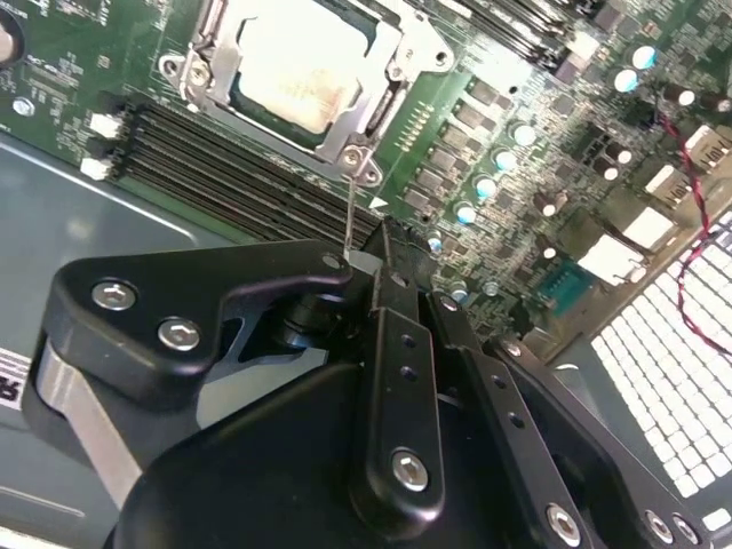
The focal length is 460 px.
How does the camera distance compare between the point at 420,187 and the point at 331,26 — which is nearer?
the point at 331,26

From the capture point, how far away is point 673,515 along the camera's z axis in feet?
0.27

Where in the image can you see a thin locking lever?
(349, 211)

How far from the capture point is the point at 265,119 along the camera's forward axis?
18.9 cm

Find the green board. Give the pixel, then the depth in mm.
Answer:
[57,80], 187 mm

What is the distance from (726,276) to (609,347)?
5.1 centimetres

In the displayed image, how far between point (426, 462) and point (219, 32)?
0.558ft

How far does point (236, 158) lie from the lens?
200 mm

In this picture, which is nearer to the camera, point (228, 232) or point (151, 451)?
point (151, 451)

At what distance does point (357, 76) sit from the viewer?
0.577 feet

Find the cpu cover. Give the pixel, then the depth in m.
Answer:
(380, 109), 0.185 m

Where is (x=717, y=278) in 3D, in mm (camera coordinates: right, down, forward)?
(125, 2, 159)

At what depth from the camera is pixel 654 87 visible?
179 mm

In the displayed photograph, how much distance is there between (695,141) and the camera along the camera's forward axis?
175 mm

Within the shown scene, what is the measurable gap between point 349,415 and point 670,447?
0.431 feet

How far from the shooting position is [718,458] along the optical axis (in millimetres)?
134

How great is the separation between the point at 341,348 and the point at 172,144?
138mm

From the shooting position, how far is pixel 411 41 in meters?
0.17

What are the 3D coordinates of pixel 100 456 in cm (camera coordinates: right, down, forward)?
(-3.9, 2.7, 6.6)

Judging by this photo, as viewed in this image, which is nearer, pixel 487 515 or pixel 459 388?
pixel 487 515
